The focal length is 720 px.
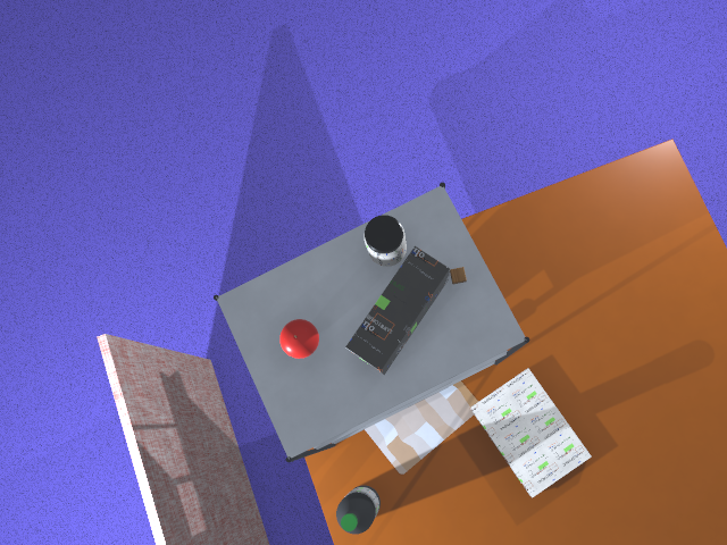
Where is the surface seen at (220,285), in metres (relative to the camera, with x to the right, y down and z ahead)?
(-0.478, 0.044, 2.415)

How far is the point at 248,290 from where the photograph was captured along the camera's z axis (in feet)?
3.861

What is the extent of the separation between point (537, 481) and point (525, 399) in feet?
0.586

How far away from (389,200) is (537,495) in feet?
3.787

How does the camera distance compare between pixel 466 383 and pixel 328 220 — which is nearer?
pixel 466 383

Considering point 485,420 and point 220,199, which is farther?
point 220,199

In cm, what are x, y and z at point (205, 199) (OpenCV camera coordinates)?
(-54.5, -25.2, 248.0)

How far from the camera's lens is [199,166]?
8.219ft

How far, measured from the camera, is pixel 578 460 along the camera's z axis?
1559 mm

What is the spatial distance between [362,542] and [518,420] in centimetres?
43.8

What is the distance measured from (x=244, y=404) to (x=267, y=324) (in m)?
1.239

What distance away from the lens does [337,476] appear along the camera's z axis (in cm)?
162.8

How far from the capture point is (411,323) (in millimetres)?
1047

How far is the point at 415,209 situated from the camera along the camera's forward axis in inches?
46.37

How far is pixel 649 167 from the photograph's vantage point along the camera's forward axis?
5.578 ft

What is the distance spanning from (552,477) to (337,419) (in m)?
0.661

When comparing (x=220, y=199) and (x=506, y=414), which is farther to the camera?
(x=220, y=199)

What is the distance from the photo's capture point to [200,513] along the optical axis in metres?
1.760

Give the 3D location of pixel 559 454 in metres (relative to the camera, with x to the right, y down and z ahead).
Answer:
(0.428, 0.398, 1.565)

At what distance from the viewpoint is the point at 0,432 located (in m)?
2.387

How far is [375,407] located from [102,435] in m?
1.541
